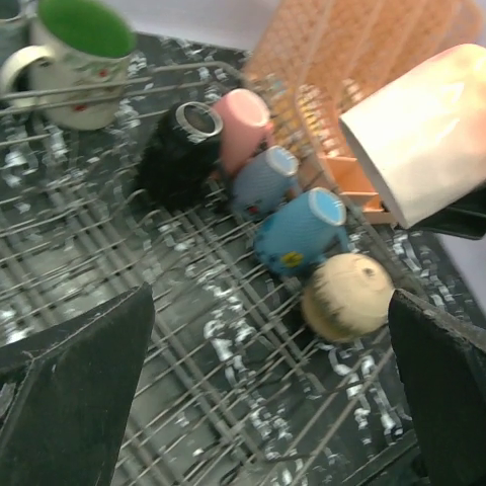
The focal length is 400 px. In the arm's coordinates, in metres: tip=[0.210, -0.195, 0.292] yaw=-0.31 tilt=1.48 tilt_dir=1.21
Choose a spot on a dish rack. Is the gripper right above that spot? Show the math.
Dish rack: pixel (244, 399)
Spot straight below the gripper: (115, 419)
Offset right in the picture ≈ 0.127 m
Offset up in the picture ≈ 0.033 m
Picture right, in the arm's axes = (cos(yaw), sin(yaw)) = (cos(-0.31), sin(-0.31)) = (0.952, -0.305)
Picture up, in the arm's axes = (-sin(yaw), cos(yaw)) = (0.305, 0.952)
Move = offset right * picture right + offset up * picture up = 0.127 * (0.952, -0.305) + 0.033 * (0.305, 0.952) = (0.131, -0.007) m
New position = tip + move = (0.210, -0.195) + (0.131, -0.007) = (0.341, -0.202) m
Distance to move = sqrt(0.131^2 + (-0.007)^2) = 0.131 m
Lined up (within 0.02 m)? 0.131 >= 0.02, so no
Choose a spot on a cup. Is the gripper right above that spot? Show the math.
Cup: pixel (294, 238)
Spot straight below the gripper: (115, 419)
Offset right in the picture ≈ 0.147 m
Offset up in the picture ≈ 0.208 m
Picture right, in the arm's axes = (cos(yaw), sin(yaw)) = (cos(-0.31), sin(-0.31)) = (0.952, -0.305)
Picture up, in the arm's axes = (-sin(yaw), cos(yaw)) = (0.305, 0.952)
Move = offset right * picture right + offset up * picture up = 0.147 * (0.952, -0.305) + 0.208 * (0.305, 0.952) = (0.203, 0.153) m
New position = tip + move = (0.210, -0.195) + (0.203, 0.153) = (0.413, -0.042) m
Distance to move = sqrt(0.203^2 + 0.153^2) = 0.254 m
Lined up (within 0.02 m)? 0.254 >= 0.02, so no
